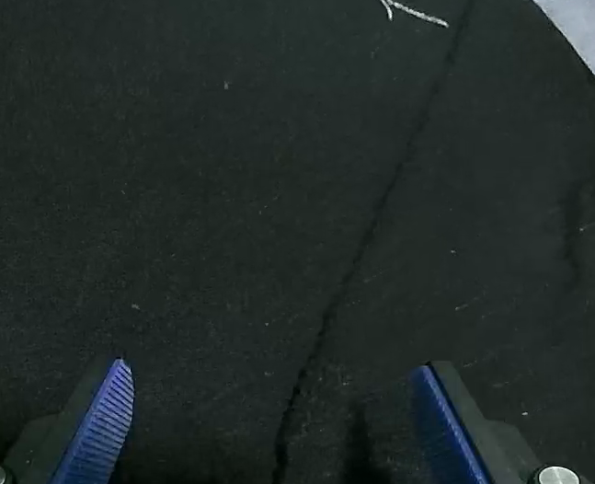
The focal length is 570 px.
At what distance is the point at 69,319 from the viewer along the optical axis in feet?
0.436

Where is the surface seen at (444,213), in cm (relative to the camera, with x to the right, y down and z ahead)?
(5.8, -1.1, 22.0)

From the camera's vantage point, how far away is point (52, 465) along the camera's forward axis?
0.078m

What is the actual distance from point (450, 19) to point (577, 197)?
0.437ft

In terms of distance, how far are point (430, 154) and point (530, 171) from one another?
2.73 inches

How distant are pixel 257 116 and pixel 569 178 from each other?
18.6cm

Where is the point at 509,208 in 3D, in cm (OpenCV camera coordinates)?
(9.6, -1.4, 24.4)

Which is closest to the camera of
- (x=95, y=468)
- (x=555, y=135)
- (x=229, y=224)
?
(x=95, y=468)

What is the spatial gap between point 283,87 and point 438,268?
89mm

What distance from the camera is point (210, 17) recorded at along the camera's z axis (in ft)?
0.698

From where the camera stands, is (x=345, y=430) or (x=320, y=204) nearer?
(x=345, y=430)

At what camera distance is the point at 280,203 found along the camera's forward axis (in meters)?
0.184

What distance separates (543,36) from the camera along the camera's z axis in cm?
37.5

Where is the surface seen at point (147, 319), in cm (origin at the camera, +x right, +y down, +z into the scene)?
(-3.9, 2.0, 14.3)

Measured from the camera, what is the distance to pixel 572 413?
20.1cm

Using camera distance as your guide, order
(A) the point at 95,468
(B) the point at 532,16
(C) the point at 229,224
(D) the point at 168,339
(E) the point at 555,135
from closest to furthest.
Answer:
(A) the point at 95,468, (D) the point at 168,339, (C) the point at 229,224, (E) the point at 555,135, (B) the point at 532,16

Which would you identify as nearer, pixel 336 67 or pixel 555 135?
pixel 336 67

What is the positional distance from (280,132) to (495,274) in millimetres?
100

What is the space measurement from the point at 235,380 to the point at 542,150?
8.70 inches

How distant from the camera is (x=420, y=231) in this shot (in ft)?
0.684

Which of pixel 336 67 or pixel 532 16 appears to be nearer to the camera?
pixel 336 67

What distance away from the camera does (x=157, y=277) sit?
15.1 cm

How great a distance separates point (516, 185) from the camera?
0.838 ft
